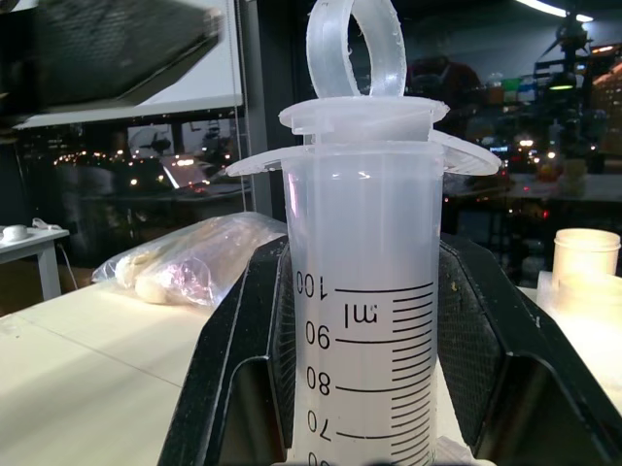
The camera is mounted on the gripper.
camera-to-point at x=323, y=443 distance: 8 centimetres
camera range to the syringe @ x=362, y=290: 7 centimetres
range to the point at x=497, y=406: 6 centimetres
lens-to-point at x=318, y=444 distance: 8 centimetres
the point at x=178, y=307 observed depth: 59 centimetres
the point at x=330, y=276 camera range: 8 centimetres
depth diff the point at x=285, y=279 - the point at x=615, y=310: -25 centimetres
